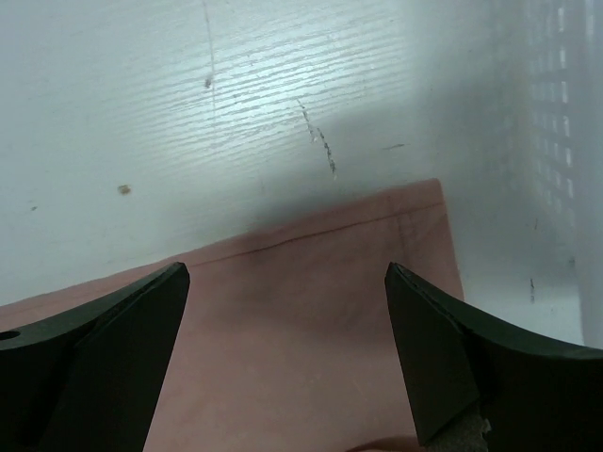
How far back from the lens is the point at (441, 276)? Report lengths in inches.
8 inches.
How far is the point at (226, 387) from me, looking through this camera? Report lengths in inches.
9 inches.
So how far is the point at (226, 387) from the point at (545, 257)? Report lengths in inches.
8 inches.
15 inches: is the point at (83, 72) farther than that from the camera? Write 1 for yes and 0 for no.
0
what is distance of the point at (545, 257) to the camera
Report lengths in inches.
8 inches.
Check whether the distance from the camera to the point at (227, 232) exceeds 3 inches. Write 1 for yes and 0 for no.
1
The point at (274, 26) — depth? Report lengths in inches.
7 inches.
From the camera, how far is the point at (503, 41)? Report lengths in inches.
7 inches.
